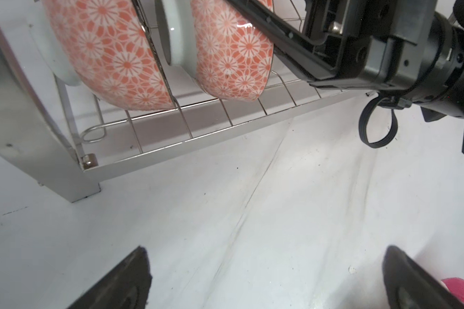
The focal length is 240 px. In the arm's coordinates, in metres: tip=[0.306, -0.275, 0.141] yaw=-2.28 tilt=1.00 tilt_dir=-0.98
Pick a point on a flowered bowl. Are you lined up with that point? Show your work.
Flowered bowl: at (225, 40)
Spot straight below the gripper: (203, 261)
Offset right in the image ≈ -0.021 m (measured in the arm's xy plane; from this camera angle, the point appears right of the landing spot)
Offset up in the image ≈ 0.115 m
Image right, in the arm's axes = (cos(yaw), sin(yaw)) = (cos(-2.28), sin(-2.28)) = (-0.651, -0.759)
Image up, in the arm's axes = (-sin(yaw), cos(yaw)) = (0.759, -0.651)
Move = offset right * image right + offset up * image up = -0.021 * (-0.651, -0.759) + 0.115 * (0.759, -0.651) = (0.101, -0.059) m
Target = tip + move = (0.306, -0.275) + (0.101, -0.059) = (0.407, -0.334) m
Length of the move = sqrt(0.101^2 + (-0.059)^2) = 0.117 m
Lined up (within 0.02 m)? 0.117 >= 0.02, so no
